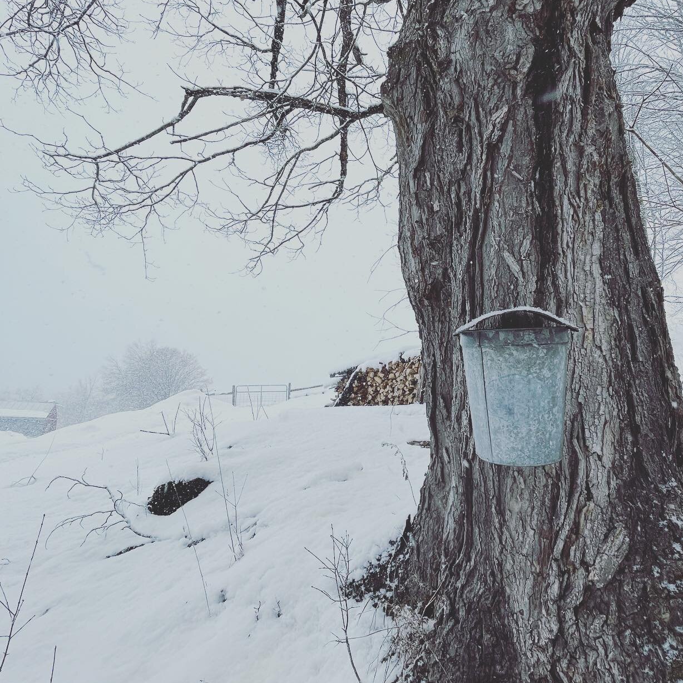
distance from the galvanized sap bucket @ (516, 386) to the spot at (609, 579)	0.58 metres
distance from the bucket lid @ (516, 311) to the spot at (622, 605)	0.78 metres
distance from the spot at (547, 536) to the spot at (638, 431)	0.37 metres
